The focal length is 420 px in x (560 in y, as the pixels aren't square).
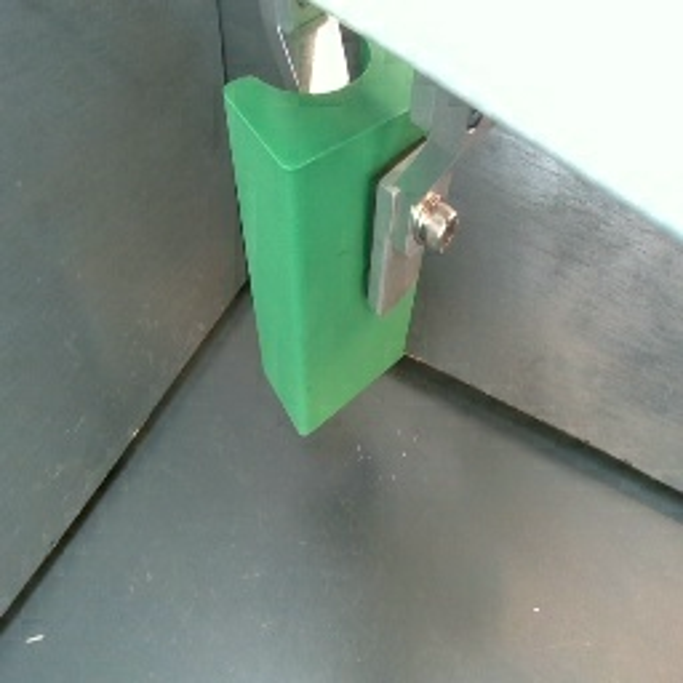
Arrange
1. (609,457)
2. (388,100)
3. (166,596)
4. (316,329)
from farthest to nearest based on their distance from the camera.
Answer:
1. (609,457)
2. (166,596)
3. (316,329)
4. (388,100)

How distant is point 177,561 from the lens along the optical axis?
201 mm

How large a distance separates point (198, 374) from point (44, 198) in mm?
105

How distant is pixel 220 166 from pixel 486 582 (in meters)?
0.24

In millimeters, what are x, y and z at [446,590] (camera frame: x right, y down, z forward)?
(53, 86, 192)

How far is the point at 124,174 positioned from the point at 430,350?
191 mm

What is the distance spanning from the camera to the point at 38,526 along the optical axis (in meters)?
0.19

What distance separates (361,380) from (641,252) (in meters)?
0.15

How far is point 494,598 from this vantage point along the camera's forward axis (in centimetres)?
19.0

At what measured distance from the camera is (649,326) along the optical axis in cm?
20.5

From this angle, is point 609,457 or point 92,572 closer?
point 92,572

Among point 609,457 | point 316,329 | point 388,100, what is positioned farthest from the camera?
point 609,457

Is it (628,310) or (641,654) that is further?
(628,310)

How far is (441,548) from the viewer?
20.2cm

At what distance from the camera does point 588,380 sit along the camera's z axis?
214mm

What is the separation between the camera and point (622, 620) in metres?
0.18

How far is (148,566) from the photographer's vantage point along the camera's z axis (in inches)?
7.86

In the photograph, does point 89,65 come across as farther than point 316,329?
Yes

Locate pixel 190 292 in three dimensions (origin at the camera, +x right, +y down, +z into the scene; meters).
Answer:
(-0.087, -0.024, 0.256)

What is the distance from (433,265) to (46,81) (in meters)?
0.22

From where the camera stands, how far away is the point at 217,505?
215mm

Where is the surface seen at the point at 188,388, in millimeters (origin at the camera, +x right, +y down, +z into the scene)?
(-87, 20, 251)

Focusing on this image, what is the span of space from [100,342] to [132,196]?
0.07 m
